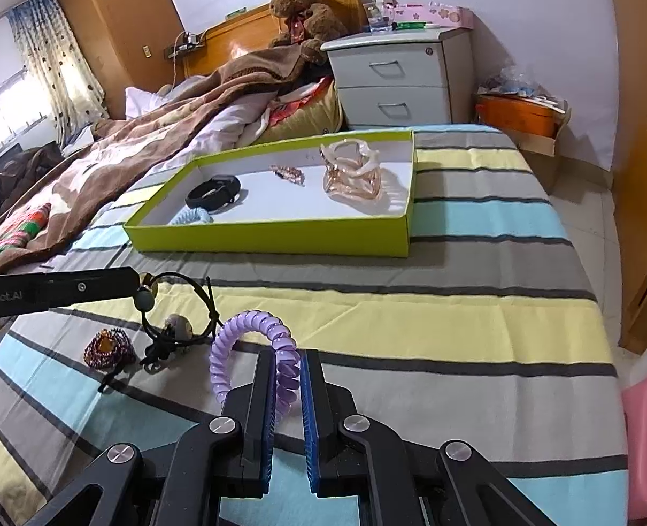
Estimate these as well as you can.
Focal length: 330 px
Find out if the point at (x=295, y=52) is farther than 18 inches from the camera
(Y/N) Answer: Y
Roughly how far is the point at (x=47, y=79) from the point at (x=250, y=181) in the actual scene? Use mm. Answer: 2799
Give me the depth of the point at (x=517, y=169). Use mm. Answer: 273
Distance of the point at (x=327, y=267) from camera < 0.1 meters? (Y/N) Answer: N
